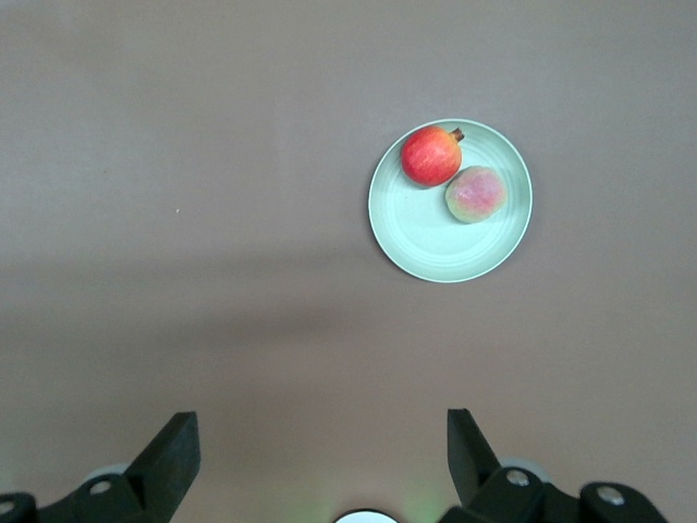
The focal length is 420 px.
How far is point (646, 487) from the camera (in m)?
0.665
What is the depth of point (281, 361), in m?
0.661
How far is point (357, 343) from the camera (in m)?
0.649
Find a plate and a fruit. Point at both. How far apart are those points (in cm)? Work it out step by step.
Plate: pixel (441, 250), depth ≈ 60.9 cm
Fruit: pixel (431, 153), depth ≈ 53.0 cm
Offset in the image plane ≈ 12.3 cm
Depth offset = 60.9 - 53.0 = 7.9 cm
Straight-line distance = sqrt(offset in the image plane^2 + depth offset^2) = sqrt(12.3^2 + 7.9^2) = 14.6 cm
